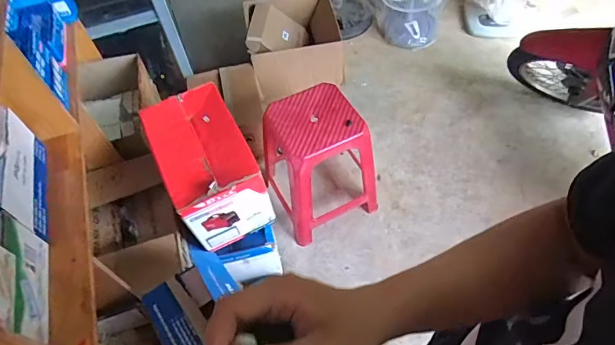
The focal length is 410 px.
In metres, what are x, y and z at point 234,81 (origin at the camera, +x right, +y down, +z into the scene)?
(-0.292, -0.365, 1.654)

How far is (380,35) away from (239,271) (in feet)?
4.414

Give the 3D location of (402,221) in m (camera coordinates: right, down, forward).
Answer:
(0.349, 0.180, 1.516)

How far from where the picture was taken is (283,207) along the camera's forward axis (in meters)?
1.513

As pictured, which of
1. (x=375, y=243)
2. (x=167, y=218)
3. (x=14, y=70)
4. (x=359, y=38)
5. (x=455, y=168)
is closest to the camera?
(x=14, y=70)

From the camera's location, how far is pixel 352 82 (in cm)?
178.7

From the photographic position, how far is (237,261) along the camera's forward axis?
4.118 ft

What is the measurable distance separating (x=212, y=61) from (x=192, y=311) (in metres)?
1.348

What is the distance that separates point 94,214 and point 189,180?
0.373 metres

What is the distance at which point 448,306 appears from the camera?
1.081 feet

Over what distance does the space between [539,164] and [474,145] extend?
25.1 centimetres

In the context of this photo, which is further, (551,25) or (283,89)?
(551,25)

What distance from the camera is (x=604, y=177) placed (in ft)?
1.005

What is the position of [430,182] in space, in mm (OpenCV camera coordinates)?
(480, 41, 1615)

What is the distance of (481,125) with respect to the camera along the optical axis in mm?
1742

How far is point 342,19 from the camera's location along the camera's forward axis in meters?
1.966

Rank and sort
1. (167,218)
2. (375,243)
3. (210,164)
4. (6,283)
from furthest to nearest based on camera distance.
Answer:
1. (375,243)
2. (167,218)
3. (210,164)
4. (6,283)

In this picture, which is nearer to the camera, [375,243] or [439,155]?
[375,243]

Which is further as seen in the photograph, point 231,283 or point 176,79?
point 176,79

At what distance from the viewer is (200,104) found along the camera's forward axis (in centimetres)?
114.4

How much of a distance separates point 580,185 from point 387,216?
3.954 ft

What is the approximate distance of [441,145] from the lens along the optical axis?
67.28 inches

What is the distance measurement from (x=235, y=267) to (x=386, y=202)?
0.623 metres
